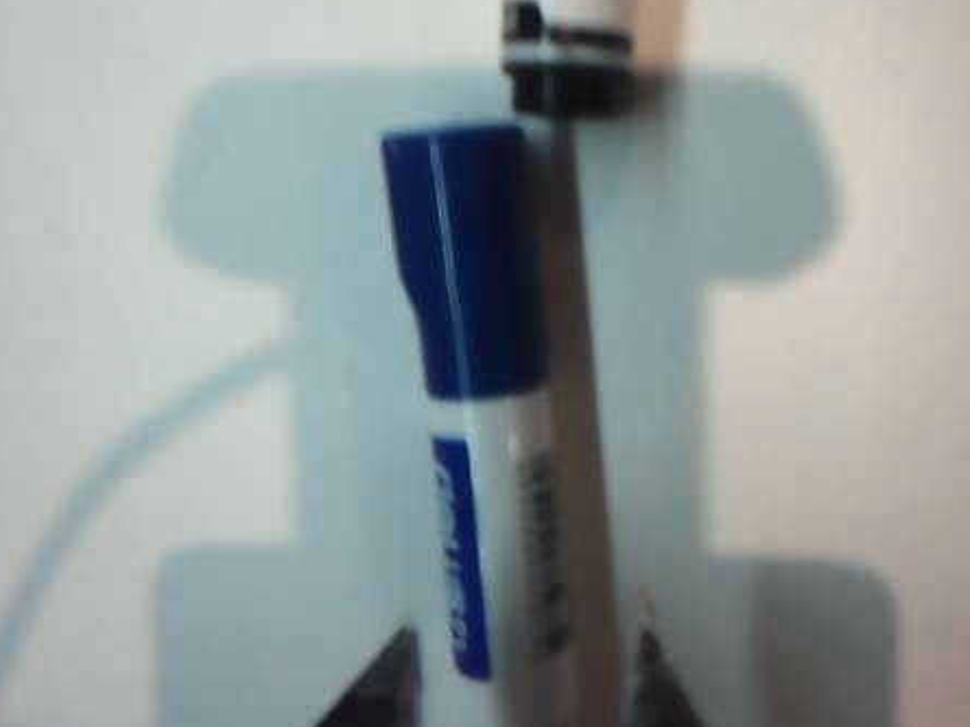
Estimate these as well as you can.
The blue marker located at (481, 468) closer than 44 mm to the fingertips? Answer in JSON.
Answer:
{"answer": true}
